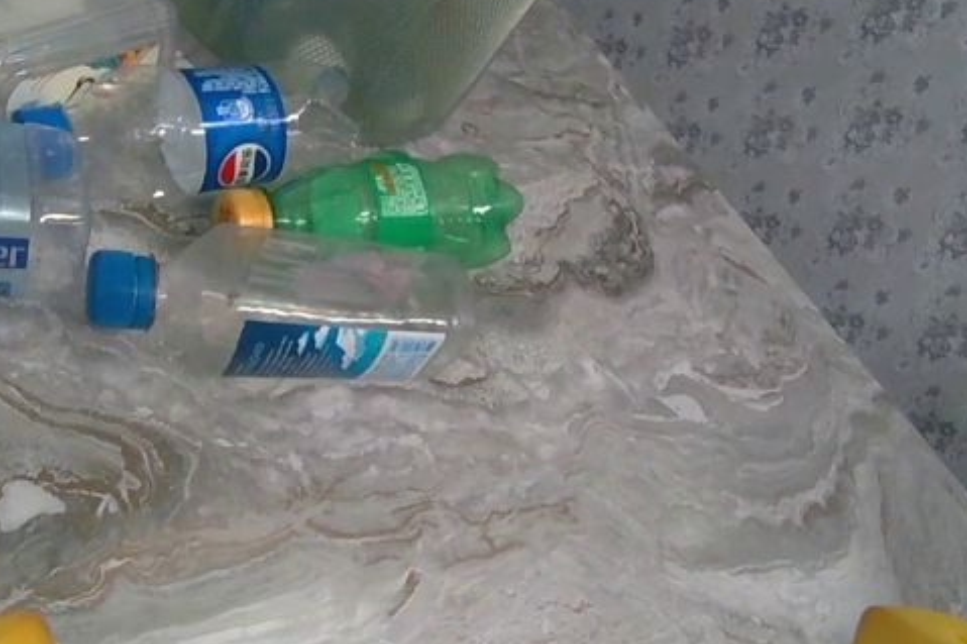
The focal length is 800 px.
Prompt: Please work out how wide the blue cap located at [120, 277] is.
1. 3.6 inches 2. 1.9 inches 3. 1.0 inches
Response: 3

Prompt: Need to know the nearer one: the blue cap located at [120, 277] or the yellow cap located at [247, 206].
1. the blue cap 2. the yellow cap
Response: 1

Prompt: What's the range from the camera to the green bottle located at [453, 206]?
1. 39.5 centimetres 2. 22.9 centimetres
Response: 1

